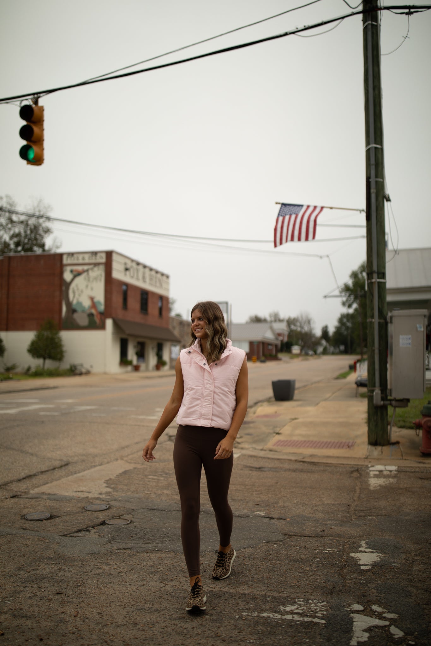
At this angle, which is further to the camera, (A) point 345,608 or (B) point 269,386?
(B) point 269,386

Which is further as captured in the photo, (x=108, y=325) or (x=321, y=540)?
(x=108, y=325)

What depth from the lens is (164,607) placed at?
3232mm

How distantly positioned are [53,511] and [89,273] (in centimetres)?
3217

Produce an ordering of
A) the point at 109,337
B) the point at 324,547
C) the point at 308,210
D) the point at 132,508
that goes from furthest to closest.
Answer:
the point at 109,337, the point at 308,210, the point at 132,508, the point at 324,547

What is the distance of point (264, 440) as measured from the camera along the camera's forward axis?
387 inches

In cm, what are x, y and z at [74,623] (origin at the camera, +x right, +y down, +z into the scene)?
(-83, 177, 302)

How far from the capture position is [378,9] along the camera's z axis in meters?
7.79

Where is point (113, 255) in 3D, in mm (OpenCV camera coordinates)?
(-7233, -4789, 36312)

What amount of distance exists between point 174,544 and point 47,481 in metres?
2.95

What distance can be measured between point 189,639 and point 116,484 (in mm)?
3908

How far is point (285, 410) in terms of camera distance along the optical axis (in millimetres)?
14070

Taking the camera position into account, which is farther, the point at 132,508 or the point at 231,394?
the point at 132,508

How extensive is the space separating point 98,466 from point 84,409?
268 inches

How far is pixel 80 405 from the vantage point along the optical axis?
1542cm

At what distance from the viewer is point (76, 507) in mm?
5531

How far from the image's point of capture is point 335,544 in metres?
4.36

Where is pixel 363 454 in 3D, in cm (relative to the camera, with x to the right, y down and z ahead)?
(236, 210, 820)

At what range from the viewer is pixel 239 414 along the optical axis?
11.5 ft

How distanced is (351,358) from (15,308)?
53653 millimetres

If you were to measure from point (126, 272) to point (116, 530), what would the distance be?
1366 inches

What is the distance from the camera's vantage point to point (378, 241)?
839 centimetres

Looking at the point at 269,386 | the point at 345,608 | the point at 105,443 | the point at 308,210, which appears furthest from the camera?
the point at 269,386
